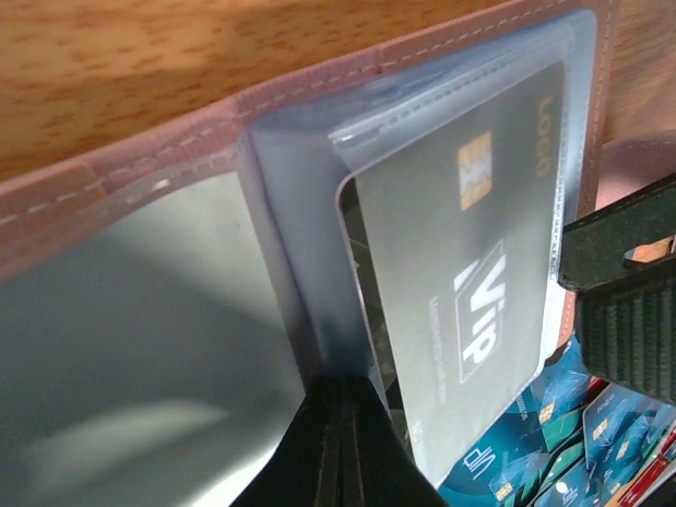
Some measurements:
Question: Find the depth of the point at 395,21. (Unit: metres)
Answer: approximately 0.07 m

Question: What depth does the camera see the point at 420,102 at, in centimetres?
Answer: approximately 6 cm

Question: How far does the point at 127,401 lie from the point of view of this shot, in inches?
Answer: approximately 3 in

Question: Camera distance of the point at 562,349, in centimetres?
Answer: approximately 15 cm

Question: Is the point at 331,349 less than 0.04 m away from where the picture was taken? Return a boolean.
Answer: false

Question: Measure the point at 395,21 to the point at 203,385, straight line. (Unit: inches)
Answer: approximately 3 in

